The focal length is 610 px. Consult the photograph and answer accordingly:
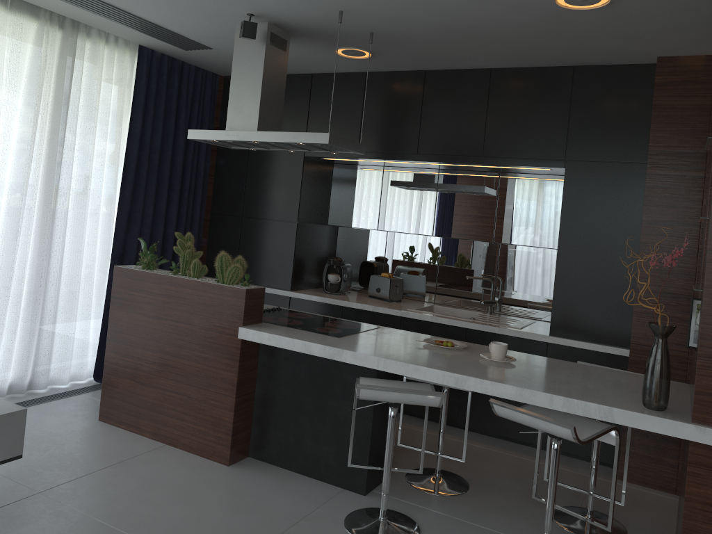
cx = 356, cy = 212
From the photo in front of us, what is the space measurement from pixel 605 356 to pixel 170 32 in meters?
3.57

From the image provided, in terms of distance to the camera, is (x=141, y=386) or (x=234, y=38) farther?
(x=234, y=38)

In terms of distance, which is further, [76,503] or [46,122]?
[46,122]

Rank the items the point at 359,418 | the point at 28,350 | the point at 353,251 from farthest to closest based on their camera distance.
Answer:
the point at 353,251 > the point at 28,350 > the point at 359,418

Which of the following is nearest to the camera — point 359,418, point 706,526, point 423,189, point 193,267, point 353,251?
point 706,526

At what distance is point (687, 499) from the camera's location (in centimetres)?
231

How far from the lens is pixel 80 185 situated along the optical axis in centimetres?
439

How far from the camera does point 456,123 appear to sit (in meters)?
4.42

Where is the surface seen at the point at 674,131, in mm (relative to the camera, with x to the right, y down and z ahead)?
(1887, -480, 3636)

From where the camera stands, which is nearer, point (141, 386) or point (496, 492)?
point (496, 492)

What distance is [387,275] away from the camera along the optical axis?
16.4 feet

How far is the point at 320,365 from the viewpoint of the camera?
329 cm

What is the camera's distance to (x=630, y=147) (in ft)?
12.7

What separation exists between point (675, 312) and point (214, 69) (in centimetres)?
395

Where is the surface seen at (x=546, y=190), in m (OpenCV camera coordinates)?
(1.42, -0.16, 4.56)

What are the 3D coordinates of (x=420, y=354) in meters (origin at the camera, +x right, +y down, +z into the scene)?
(0.32, 0.71, 3.06)

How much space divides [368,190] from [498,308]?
1455 millimetres

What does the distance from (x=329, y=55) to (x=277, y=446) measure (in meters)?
2.65

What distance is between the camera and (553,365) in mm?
3110

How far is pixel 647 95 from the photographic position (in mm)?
3843

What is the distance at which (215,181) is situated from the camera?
17.8 ft

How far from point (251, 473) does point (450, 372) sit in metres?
1.29

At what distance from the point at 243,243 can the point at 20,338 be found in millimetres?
1816
